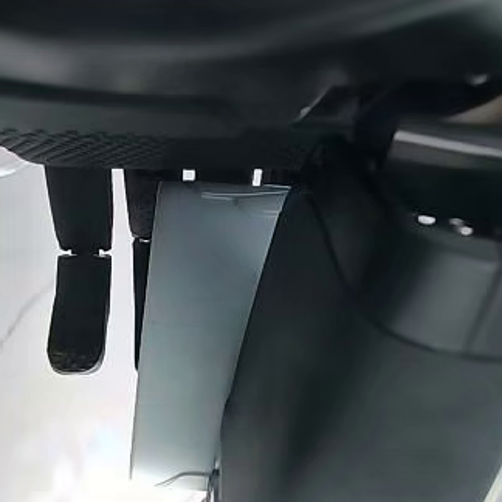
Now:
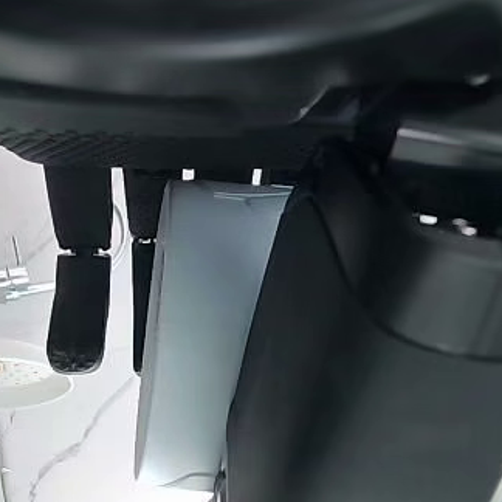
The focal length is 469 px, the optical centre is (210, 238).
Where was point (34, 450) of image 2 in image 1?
out of view
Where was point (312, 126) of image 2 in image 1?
on the gripper
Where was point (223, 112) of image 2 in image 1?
on the gripper
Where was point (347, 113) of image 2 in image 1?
on the gripper
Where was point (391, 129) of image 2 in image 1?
on the gripper
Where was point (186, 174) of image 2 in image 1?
on the gripper
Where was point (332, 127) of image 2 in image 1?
on the gripper
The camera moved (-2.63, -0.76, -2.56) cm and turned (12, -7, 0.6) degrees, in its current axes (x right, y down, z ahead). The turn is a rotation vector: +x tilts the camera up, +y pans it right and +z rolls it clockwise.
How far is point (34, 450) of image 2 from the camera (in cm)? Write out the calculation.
In image 1: out of view, so can't triangulate
Depth by eye ≈ 75.0 cm
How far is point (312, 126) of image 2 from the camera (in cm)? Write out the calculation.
In image 1: it moves with the camera, so can't triangulate
Depth by eye ≈ 7.1 cm
